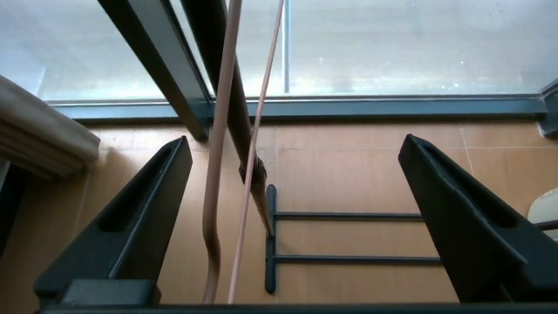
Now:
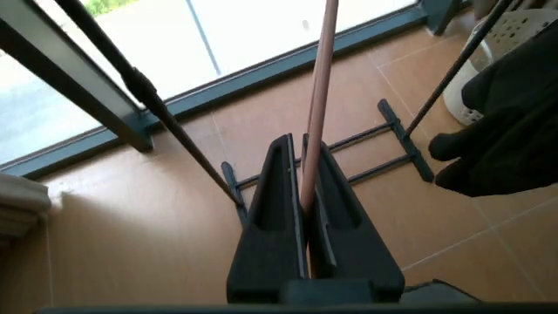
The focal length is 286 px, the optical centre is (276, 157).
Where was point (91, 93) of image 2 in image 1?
[174, 80]
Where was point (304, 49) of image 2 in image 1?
[394, 98]
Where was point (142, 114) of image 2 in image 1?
[211, 103]
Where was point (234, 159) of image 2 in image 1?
[282, 184]
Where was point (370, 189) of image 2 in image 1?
[408, 277]
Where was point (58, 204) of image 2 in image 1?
[104, 157]
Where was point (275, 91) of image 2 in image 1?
[348, 129]
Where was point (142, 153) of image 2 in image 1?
[196, 141]
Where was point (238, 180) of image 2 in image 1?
[278, 210]
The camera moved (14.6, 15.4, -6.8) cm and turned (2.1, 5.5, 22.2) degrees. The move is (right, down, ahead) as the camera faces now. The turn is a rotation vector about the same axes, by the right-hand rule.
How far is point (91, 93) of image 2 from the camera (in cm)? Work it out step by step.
Same point in image 1: (174, 80)
Lens distortion: small
With the camera's turn undone = (174, 80) rotated by (-2.1, -5.5, -22.2) degrees = (123, 139)
Parallax in y = 139 - 93 = 46 px
Pixels from centre = 139 - 157 = -18 px
Depth = (focal length * move down - pixels from centre * move ahead) / parallax = (286 * 15.4 - (-18) * (-6.8)) / 46 = (4404.4 - 122.4) / 46 = 4282 / 46 = 93.1 cm
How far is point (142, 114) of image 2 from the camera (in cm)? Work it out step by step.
Same point in image 1: (211, 103)
Lens distortion: small
With the camera's turn undone = (211, 103) rotated by (-2.1, -5.5, -22.2) degrees = (168, 147)
Parallax in y = 147 - 114 = 33 px
Pixels from centre = 147 - 157 = -10 px
Depth = (focal length * move down - pixels from centre * move ahead) / parallax = (286 * 15.4 - (-10) * (-6.8)) / 33 = (4404.4 - 68) / 33 = 4336.4 / 33 = 131.4 cm
